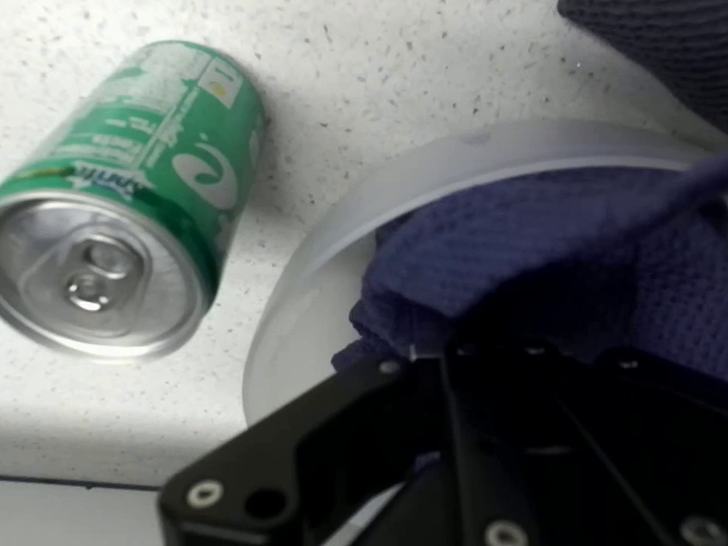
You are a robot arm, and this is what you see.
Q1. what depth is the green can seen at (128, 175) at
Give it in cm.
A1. 12.5 cm

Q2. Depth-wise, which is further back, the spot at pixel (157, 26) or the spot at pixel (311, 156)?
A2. the spot at pixel (311, 156)

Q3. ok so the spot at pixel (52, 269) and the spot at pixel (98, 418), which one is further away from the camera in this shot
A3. the spot at pixel (98, 418)

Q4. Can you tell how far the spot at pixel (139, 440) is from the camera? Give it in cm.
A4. 34.8 cm

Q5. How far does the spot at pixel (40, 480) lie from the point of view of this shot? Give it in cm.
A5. 37.8 cm

